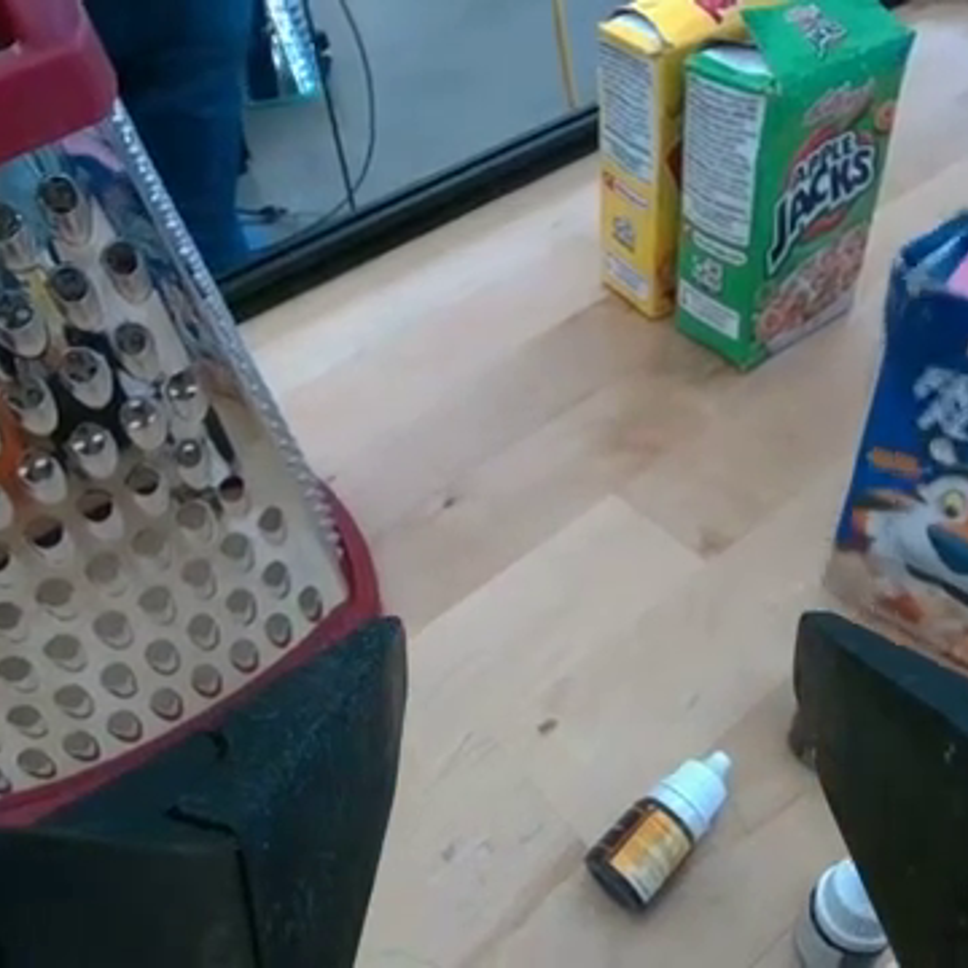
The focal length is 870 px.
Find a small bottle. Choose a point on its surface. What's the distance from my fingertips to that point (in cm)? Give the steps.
Where the fingertips would meet: at (596, 645), depth ≈ 11.0 cm
Small bottle: at (635, 856), depth ≈ 21.8 cm
Forward = object depth - fingertip depth = 21.8 - 11.0 = 10.8 cm
Right of the fingertips ≈ 2.0 cm
Down from the fingertips ≈ 7.2 cm
Straight-line distance = √(forward² + right² + down²) = √(10.8² + 2.0² + 7.2²) = 13.1 cm
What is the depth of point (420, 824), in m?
0.24
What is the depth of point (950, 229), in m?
0.21
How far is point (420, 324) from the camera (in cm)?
41.3
